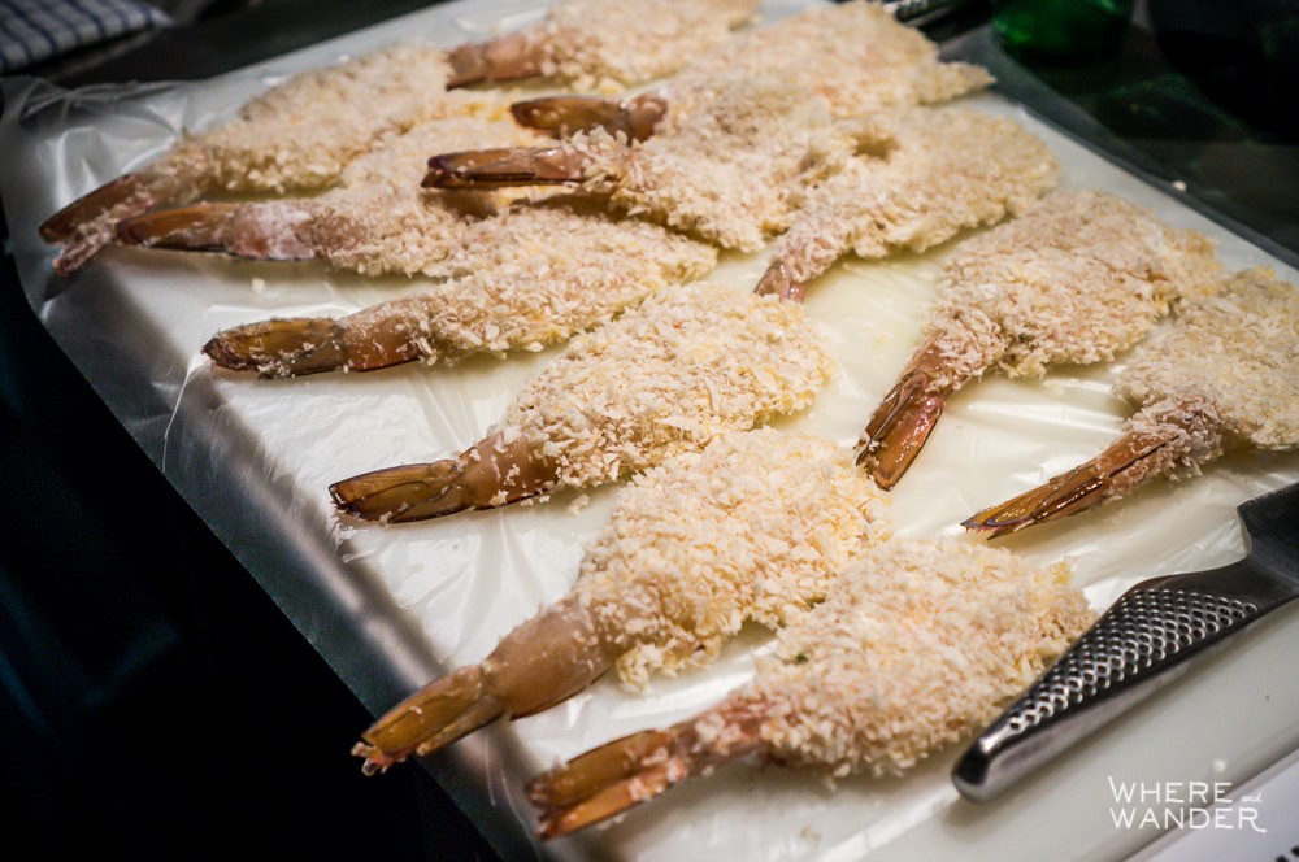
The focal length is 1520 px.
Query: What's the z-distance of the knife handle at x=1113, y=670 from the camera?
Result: ~15.2 inches.
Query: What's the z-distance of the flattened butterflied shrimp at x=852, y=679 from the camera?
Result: ~15.1 inches.
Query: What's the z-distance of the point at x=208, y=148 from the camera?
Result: ~22.5 inches.
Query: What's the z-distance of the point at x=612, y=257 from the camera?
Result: ~20.3 inches.
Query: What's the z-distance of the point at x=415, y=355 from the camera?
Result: ~19.6 inches.
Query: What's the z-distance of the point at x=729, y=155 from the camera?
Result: ~22.0 inches.
